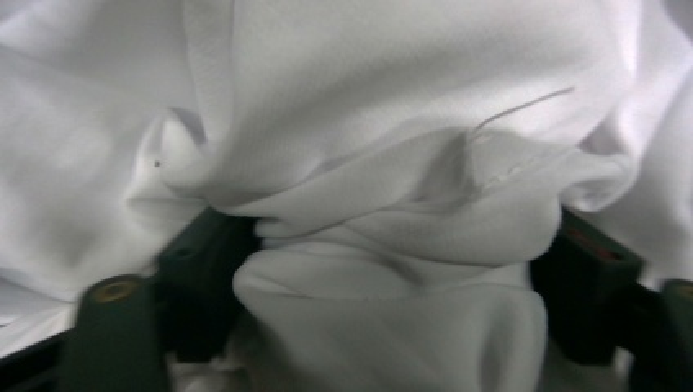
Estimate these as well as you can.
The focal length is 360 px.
distance camera to the cloth at (368,123) (metres): 0.075
distance camera to pixel (326,221) (metres): 0.076
distance camera to pixel (545,278) (metres): 0.079
distance camera to pixel (373,330) (metres): 0.070
distance camera to pixel (234,278) (metres): 0.078
distance camera to pixel (219,286) (metres): 0.073
camera range to pixel (569,110) (metres): 0.078
measured depth of pixel (394,61) (metres): 0.069
